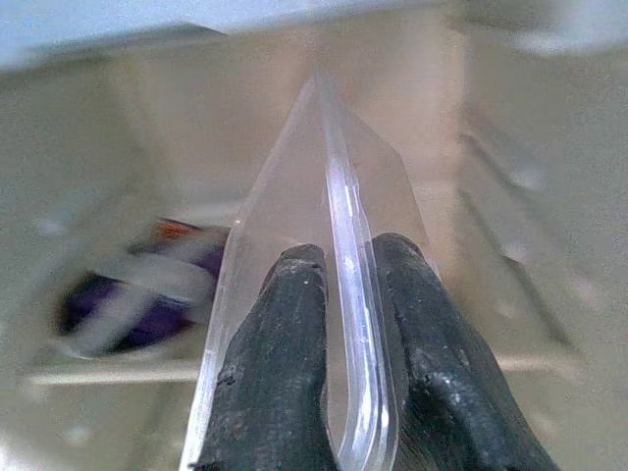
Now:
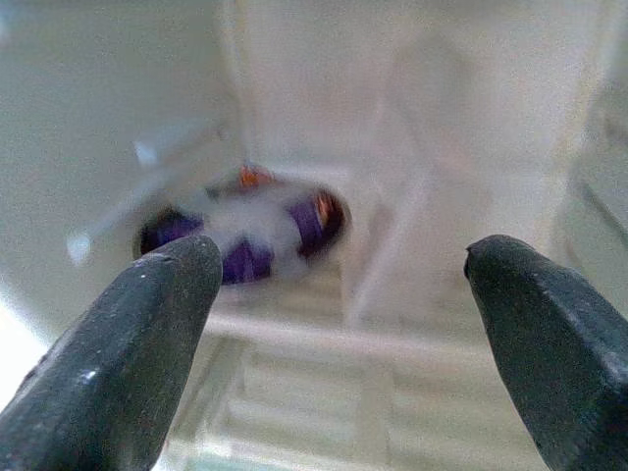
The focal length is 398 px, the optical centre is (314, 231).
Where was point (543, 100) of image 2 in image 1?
[418, 122]
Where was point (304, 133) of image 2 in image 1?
[217, 174]
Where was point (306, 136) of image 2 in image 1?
[219, 177]
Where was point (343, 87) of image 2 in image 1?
[245, 129]
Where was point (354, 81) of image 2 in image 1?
[254, 123]
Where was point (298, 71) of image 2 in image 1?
[201, 119]
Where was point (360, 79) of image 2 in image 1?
[259, 121]
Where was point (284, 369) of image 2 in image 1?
hidden
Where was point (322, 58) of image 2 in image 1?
[220, 105]
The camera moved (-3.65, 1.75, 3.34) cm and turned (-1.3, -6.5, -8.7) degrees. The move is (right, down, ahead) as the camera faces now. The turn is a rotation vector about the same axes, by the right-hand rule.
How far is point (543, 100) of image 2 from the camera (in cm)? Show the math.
Same point in image 1: (418, 122)
Lens distortion: small
Without the rotation = (418, 122) rotated by (1.3, 6.5, 8.7) degrees = (486, 129)
Disparity in x = 486 - 543 = -57 px
Pixels from centre = 486 - 314 = 172 px
Depth = (focal length * move right - pixels from centre * move ahead) / disparity = (398 * (-3.65) - 172 * 3.34) / (-57) = (-1452.7 - 574.48) / (-57) = -2027.18 / (-57) = 35.6 cm
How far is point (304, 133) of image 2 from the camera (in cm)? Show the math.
Same point in image 1: (217, 174)
Lens distortion: small
Without the rotation = (217, 174) rotated by (1.3, 6.5, 8.7) degrees = (273, 156)
Disparity in x = 273 - 304 = -31 px
Pixels from centre = 273 - 314 = -41 px
Depth = (focal length * move right - pixels from centre * move ahead) / disparity = (398 * (-3.65) - (-41) * 3.34) / (-31) = (-1452.7 - (-136.94)) / (-31) = -1315.76 / (-31) = 42.4 cm
